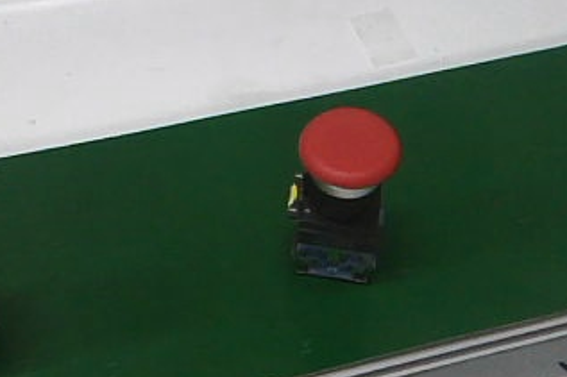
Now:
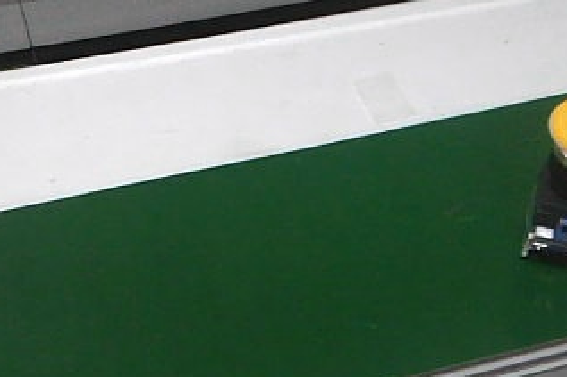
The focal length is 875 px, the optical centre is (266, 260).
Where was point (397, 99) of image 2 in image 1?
[397, 38]
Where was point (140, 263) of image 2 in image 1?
[129, 222]
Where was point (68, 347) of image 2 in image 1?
[54, 312]
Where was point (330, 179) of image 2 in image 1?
hidden
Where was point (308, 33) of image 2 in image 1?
out of view
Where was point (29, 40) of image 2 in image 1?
out of view
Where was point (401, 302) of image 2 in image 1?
[402, 269]
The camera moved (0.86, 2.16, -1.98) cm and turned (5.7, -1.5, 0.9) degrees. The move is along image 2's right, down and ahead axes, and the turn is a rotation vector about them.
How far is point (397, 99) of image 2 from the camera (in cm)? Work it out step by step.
Match in image 1: (397, 38)
Lens distortion: small
Corrected for the turn = (397, 38) rotated by (-5.7, 1.5, -0.9) degrees = (415, 126)
Disparity in y = 126 - 99 = 27 px
Pixels from centre = 126 - 260 = -134 px
Depth = (focal length * move down - pixels from centre * move ahead) / disparity = (875 * 2.16 - (-134) * (-1.98)) / 27 = (1890 - 265.32) / 27 = 1624.68 / 27 = 60.2 cm
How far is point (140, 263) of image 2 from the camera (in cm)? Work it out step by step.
Match in image 1: (129, 222)
Lens distortion: small
Corrected for the turn = (129, 222) rotated by (-5.7, 1.5, -0.9) degrees = (152, 311)
Disparity in y = 311 - 263 = 48 px
Pixels from centre = 311 - 260 = 51 px
Depth = (focal length * move down - pixels from centre * move ahead) / disparity = (875 * 2.16 - 51 * (-1.98)) / 48 = (1890 - (-100.98)) / 48 = 1990.98 / 48 = 41.5 cm
